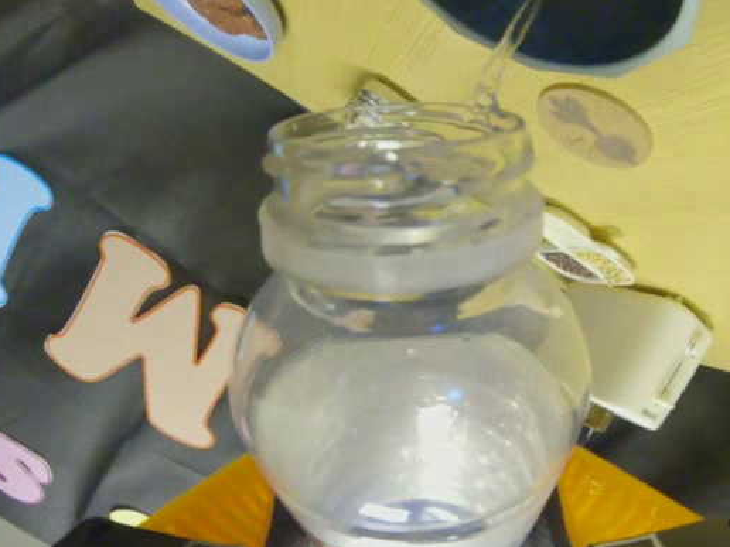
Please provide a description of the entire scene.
A clear, rounded jar with a threaded neck stands in the foreground between the orange fingers of a gripper. Behind it are a pale yellow wooden surface and a black covering, on which large colourful letter cutouts are visible. A round brown disc, a white box-like object and parts of two bowl-like containers are also in view.
Tell which is farther away: the surface at (379, 474) or the small brown round coaster at (593, 125).
the small brown round coaster at (593, 125)
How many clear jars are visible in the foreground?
One
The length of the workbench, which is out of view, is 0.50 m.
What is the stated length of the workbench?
0.50 m
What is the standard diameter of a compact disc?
12 centimetres
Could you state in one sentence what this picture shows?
The picture shows a close view of a clear, open jar between orange gripper fingers, with a yellow wooden surface and a black covering behind it.
